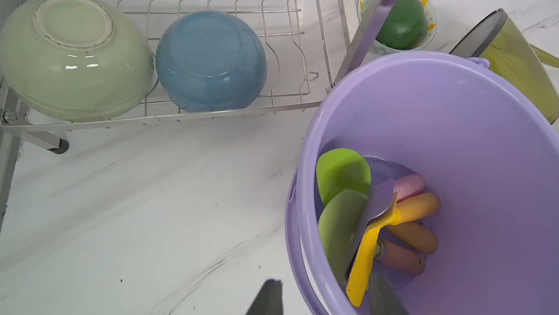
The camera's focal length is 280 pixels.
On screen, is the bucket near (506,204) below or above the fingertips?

The bucket near (506,204) appears above the fingertips in the image.

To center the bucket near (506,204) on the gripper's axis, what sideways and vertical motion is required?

To center the bucket near (506,204) on the tool axis, the gripper moves 6.8 inches to the right and 3.2 inches down.

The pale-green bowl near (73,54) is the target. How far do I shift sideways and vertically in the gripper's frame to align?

Shift 7.6 inches to the left and 1.6 inches up.

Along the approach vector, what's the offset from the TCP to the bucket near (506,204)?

It's 5.3 inches.

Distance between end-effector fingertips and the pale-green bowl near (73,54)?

Around 10.0 inches, I'd say.

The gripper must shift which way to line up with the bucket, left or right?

For the bucket, it's right.

